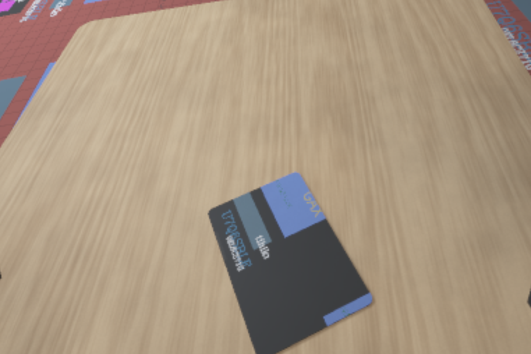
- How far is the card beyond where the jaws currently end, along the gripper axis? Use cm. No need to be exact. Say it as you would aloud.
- ten centimetres
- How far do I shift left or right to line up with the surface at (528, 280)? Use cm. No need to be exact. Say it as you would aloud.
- right by ten centimetres
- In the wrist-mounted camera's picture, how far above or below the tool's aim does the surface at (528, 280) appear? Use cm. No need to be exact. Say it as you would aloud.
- down by six centimetres
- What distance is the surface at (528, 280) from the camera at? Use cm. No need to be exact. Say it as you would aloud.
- eighteen centimetres
